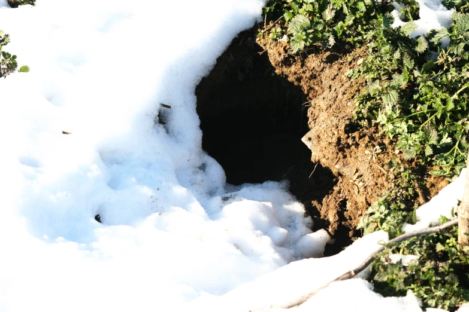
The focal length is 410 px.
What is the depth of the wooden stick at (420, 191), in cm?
311.5
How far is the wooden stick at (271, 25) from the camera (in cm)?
415.2
